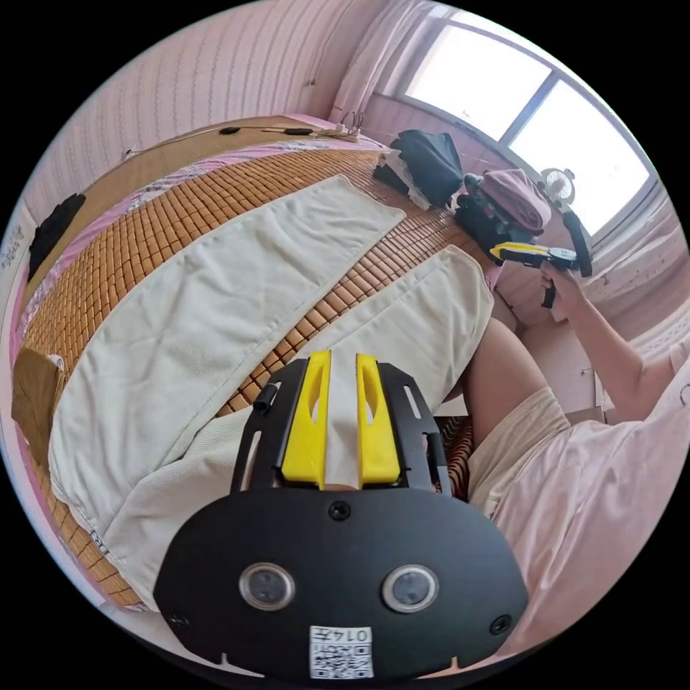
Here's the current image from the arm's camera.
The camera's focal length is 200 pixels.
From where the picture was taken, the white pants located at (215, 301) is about 28.4 cm away.
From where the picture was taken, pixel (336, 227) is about 41.7 cm away.
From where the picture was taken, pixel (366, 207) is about 48.2 cm away.
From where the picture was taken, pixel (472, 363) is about 40.8 cm away.
